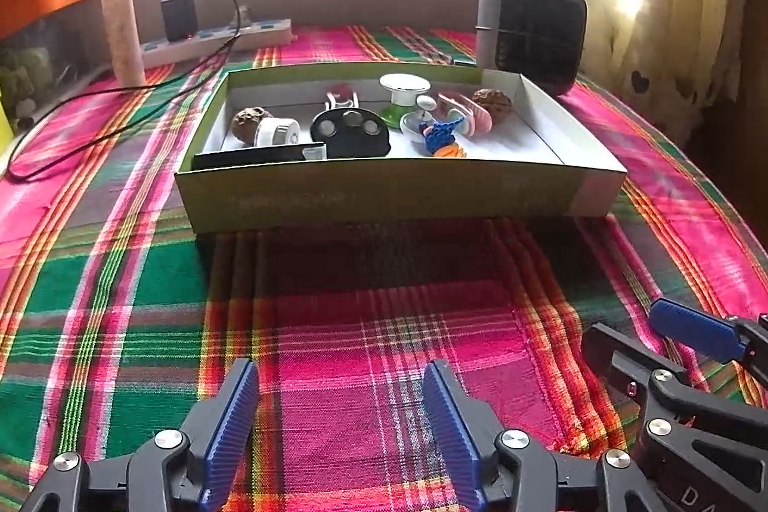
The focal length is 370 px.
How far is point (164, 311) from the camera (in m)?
0.145
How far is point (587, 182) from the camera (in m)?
0.164
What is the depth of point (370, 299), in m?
0.149
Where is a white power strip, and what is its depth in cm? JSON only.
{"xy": [222, 39], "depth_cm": 38.7}
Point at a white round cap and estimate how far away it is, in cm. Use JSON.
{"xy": [277, 130], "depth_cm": 18.6}
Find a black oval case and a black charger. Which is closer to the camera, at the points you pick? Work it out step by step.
Black oval case: pixel (350, 135), depth ~ 19.7 cm
Black charger: pixel (179, 16), depth ~ 37.1 cm
Depths: 19.7 < 37.1
Closer to the camera: black oval case
